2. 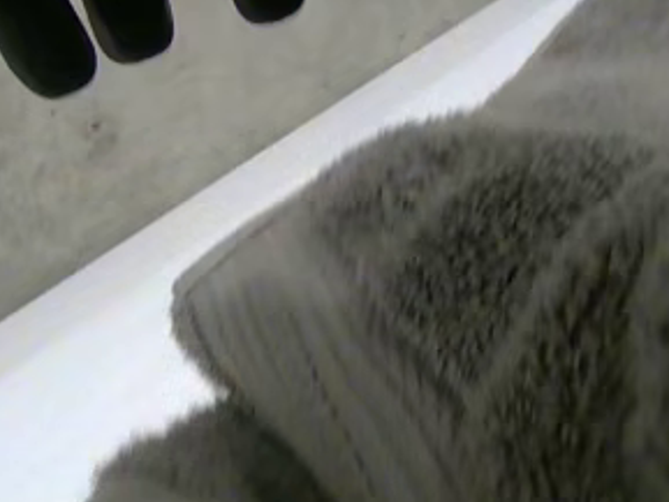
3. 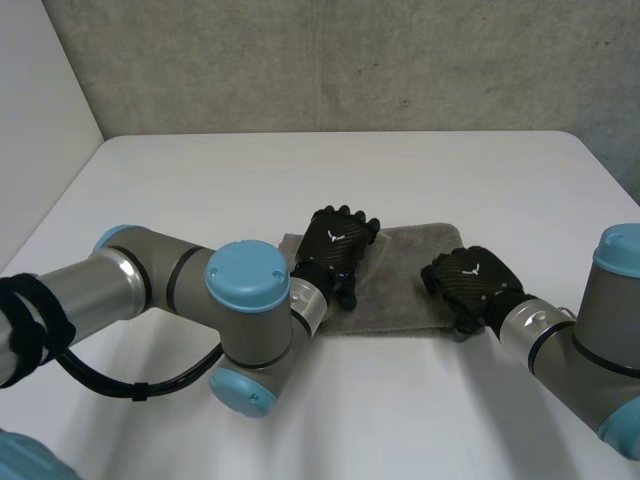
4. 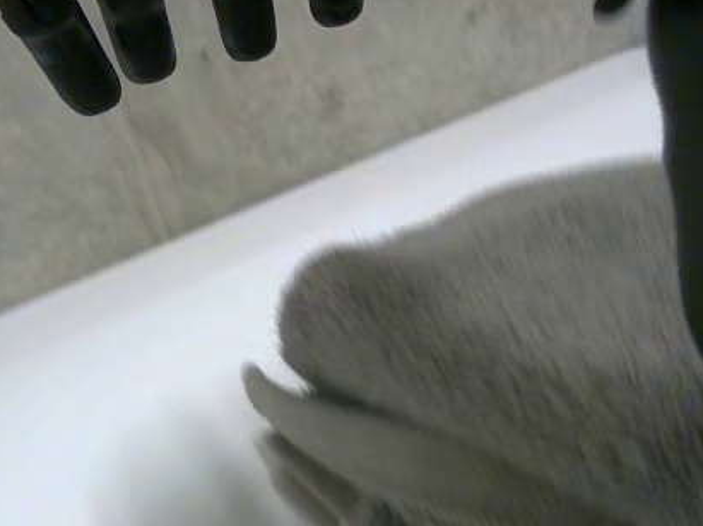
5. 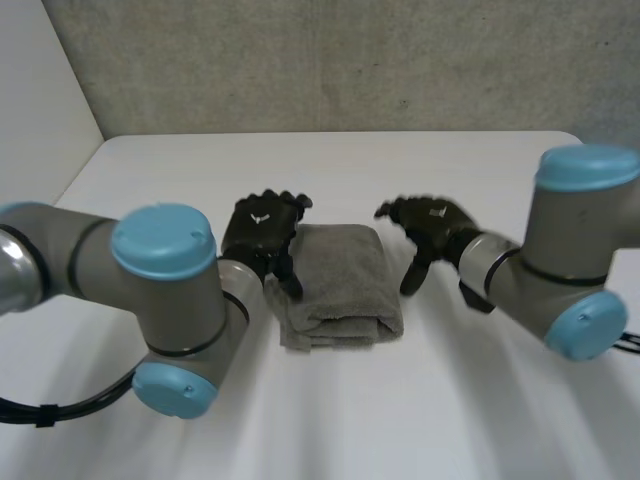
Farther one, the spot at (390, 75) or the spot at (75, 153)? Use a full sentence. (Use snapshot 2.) As for the spot at (390, 75) and the spot at (75, 153), the farther away is the spot at (390, 75).
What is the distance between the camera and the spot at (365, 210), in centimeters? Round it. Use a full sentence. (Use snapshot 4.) The range from the camera to the spot at (365, 210) is 55 centimeters.
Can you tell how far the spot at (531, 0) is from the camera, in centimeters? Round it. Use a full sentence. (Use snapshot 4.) The distance from the camera to the spot at (531, 0) comes out to 79 centimeters.
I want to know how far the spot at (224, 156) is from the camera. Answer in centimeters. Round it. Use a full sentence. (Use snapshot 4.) The distance between the lens and the spot at (224, 156) is 66 centimeters.
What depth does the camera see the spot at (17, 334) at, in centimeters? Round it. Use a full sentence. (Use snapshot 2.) The spot at (17, 334) sits 53 centimeters from the camera.
